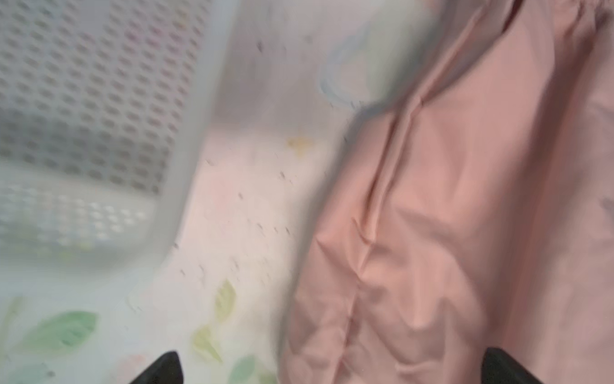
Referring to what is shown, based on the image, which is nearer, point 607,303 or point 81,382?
point 607,303

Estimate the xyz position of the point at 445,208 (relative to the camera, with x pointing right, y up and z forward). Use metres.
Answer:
(0.123, -0.014, 0.261)

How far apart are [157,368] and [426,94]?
9.63 inches

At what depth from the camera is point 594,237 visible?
212mm

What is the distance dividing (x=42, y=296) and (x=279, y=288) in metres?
0.175

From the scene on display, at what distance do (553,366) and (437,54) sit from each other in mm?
240

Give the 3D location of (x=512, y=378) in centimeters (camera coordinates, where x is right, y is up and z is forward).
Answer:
(5.3, -4.4, 7.4)

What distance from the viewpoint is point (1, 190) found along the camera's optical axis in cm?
24.7

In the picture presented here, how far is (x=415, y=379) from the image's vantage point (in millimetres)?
248

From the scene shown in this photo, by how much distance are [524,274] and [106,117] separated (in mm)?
350

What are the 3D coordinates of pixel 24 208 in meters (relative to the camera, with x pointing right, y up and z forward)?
(-0.211, -0.010, 0.247)

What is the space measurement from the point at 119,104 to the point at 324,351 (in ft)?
0.816

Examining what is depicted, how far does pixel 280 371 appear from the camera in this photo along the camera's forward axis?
0.251 metres

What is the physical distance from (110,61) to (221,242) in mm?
161

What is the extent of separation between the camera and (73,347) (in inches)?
9.71

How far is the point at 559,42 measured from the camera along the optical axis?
25.8 cm

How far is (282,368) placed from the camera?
252mm

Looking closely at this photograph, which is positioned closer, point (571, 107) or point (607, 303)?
point (607, 303)

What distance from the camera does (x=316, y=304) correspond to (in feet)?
0.840

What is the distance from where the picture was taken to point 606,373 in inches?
8.15
